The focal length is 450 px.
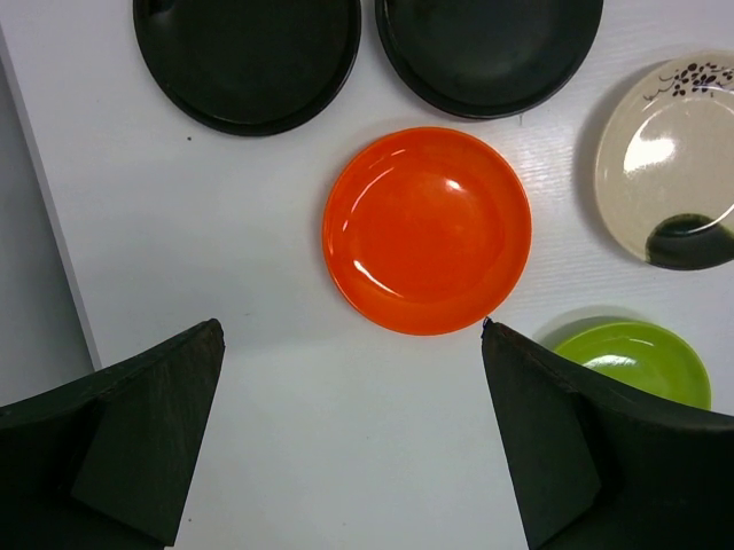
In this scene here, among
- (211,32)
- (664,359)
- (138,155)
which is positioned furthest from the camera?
(664,359)

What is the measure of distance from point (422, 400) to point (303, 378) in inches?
3.91

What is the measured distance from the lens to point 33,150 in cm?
32.7

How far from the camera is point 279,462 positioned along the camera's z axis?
0.381 meters

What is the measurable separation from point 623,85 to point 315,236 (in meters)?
0.247

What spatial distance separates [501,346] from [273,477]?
32.2 cm

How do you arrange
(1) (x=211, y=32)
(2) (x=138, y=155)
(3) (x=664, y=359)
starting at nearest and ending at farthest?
(1) (x=211, y=32), (2) (x=138, y=155), (3) (x=664, y=359)

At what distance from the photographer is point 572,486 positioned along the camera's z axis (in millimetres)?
84

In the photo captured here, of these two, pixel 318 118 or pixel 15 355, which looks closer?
pixel 318 118

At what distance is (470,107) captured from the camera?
0.312 m

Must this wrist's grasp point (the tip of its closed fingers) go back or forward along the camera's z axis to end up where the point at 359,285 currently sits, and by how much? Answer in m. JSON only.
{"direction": "forward", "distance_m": 0.191}

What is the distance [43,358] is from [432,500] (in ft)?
1.168

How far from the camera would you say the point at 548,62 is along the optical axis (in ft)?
1.004

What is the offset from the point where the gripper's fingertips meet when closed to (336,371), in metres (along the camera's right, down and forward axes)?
(-0.021, 0.059, 0.214)

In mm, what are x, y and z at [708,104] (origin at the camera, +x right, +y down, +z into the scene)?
(242, -123, 320)

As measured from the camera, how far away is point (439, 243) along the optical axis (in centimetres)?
33.9

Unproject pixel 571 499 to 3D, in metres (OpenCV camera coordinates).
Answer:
(0.038, 0.042, 0.084)

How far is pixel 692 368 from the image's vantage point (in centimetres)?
35.0

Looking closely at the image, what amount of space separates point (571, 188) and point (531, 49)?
0.335 ft

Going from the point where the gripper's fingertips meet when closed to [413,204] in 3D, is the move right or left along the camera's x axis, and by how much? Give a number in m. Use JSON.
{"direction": "right", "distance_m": 0.038}

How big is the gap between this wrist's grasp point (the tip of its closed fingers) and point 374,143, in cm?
20.1

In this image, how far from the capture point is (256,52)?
30.7 cm

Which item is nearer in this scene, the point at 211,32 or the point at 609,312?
the point at 211,32

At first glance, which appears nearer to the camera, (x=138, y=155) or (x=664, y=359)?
(x=138, y=155)

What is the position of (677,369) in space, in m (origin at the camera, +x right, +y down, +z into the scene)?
(0.243, 0.075, 0.353)

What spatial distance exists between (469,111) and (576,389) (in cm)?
26.6

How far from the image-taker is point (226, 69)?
0.309m
